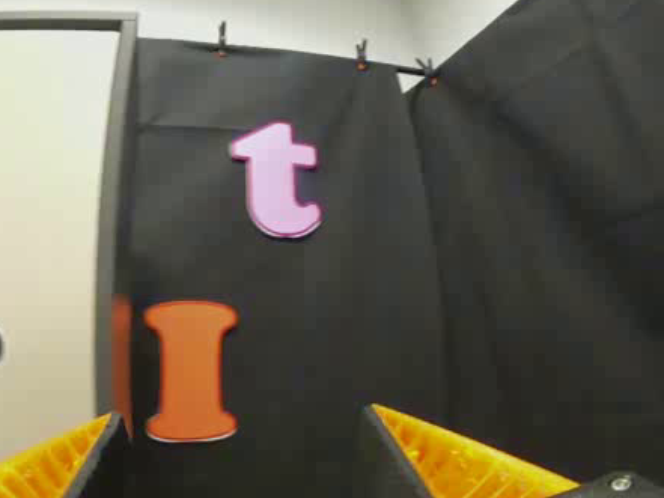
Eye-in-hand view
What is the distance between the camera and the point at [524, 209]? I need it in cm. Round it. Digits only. 83
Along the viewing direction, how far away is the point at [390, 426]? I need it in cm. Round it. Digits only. 14
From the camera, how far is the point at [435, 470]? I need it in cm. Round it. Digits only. 11
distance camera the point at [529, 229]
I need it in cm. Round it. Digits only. 82
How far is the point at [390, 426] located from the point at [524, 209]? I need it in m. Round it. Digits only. 0.78
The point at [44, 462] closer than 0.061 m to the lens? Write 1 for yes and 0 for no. 0
